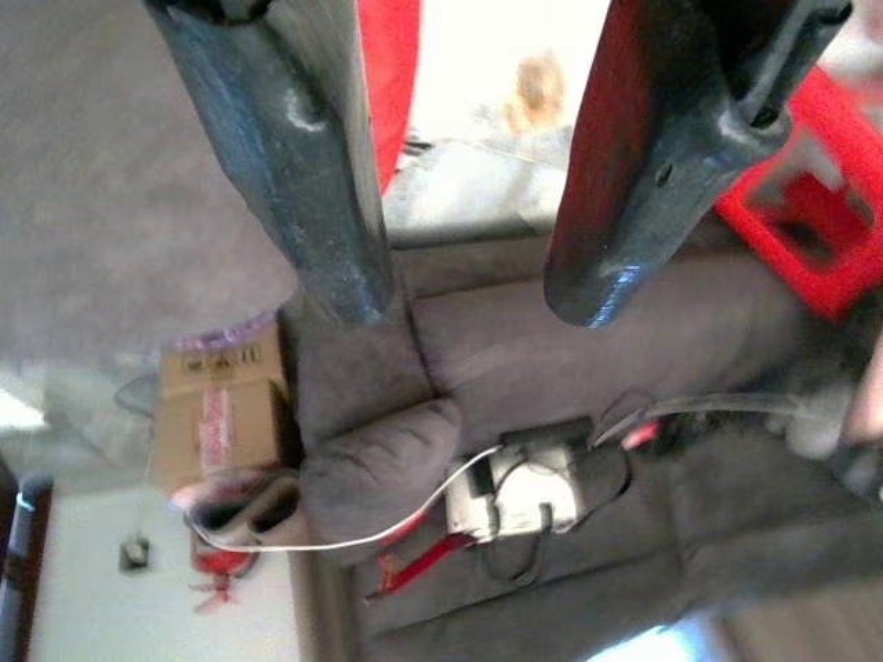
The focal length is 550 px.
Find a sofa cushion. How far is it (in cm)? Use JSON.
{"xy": [373, 475], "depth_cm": 85.9}
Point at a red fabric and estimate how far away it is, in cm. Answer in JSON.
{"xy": [391, 21], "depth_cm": 31.2}
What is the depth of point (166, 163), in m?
0.312
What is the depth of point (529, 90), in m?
0.984
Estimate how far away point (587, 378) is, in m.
1.052
